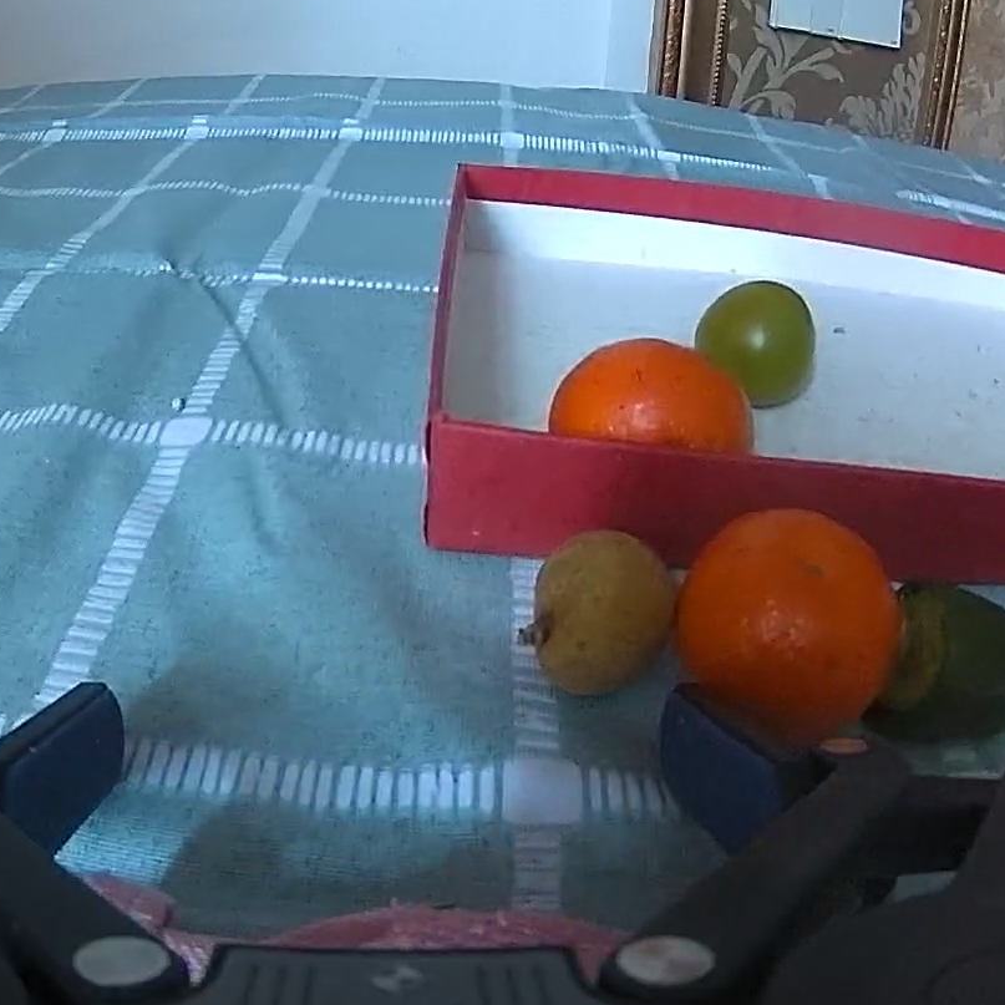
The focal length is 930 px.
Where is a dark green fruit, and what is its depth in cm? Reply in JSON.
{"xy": [969, 666], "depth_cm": 14.7}
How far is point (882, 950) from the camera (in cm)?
5.6
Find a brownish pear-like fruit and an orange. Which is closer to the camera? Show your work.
Brownish pear-like fruit: at (602, 610), depth ~ 16.0 cm
Orange: at (651, 399), depth ~ 18.8 cm
Comparison: 16.0 < 18.8
Closer to the camera: brownish pear-like fruit
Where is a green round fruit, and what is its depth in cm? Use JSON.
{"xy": [757, 343], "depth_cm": 24.3}
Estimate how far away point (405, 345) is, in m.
0.289
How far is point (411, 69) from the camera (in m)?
0.862
